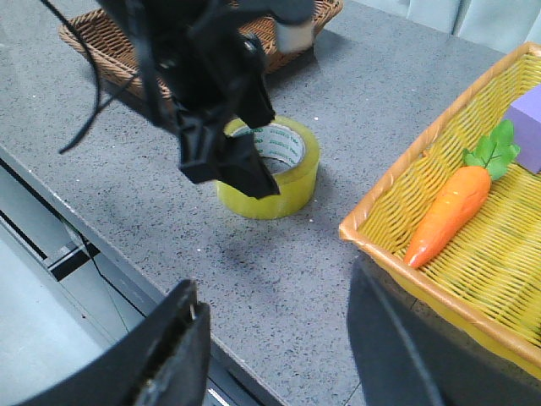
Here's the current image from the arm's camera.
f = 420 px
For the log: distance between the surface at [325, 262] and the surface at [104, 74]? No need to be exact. 39 cm
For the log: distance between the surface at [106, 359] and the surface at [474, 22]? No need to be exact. 76 cm
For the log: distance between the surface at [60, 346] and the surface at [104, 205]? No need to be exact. 94 cm
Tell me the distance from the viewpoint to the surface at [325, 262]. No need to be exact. 38 cm
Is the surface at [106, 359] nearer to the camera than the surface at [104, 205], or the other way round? The surface at [106, 359]
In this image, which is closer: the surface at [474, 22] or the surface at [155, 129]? The surface at [155, 129]
